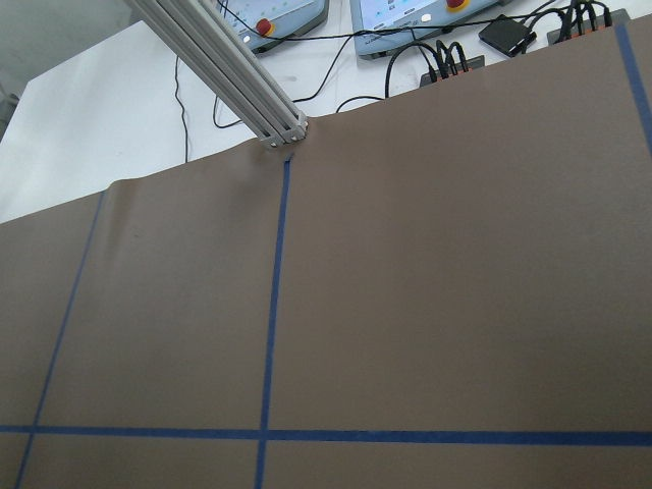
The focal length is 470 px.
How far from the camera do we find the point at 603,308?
38.2 cm

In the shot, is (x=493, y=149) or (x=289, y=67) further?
(x=289, y=67)

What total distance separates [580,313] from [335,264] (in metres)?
0.246

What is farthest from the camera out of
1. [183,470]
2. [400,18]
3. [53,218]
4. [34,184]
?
[34,184]

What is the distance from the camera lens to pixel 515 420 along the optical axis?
1.244 feet

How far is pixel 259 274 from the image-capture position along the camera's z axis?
57.9 centimetres

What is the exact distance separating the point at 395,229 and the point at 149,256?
38.7 cm

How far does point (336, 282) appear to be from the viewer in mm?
518

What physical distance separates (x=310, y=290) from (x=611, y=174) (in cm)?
31.8

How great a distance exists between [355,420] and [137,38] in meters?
1.239

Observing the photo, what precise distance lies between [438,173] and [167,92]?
79.8cm

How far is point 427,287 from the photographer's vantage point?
46.4cm

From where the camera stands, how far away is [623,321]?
0.371 m

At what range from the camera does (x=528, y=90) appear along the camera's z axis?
501 millimetres

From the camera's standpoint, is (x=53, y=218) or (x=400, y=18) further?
(x=53, y=218)

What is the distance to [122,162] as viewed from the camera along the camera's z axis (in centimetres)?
105.0

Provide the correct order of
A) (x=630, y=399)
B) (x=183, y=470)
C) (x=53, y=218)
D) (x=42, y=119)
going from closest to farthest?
(x=630, y=399) → (x=183, y=470) → (x=53, y=218) → (x=42, y=119)

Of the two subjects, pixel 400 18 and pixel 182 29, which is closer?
pixel 182 29

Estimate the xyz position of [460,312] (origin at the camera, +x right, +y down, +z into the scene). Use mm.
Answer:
(124, 64, 437)

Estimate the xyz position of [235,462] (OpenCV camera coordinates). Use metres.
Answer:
(-0.094, 0.227, 0.487)

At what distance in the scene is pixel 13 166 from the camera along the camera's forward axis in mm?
1327

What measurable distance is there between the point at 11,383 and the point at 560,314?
78.4 centimetres

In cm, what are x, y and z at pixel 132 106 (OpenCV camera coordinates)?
(-46.8, -32.9, 113.3)
